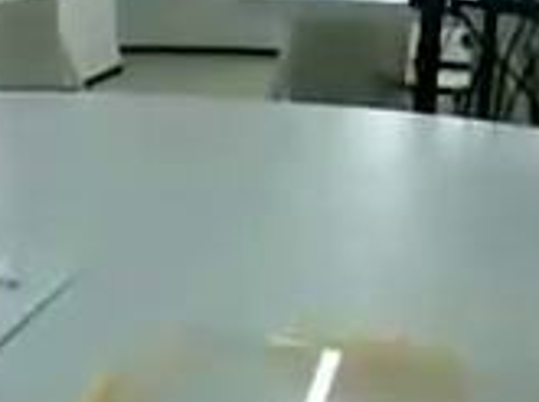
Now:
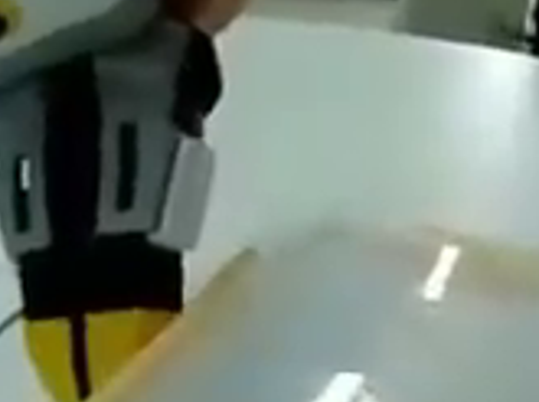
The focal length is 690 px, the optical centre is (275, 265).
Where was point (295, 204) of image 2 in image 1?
[173, 299]
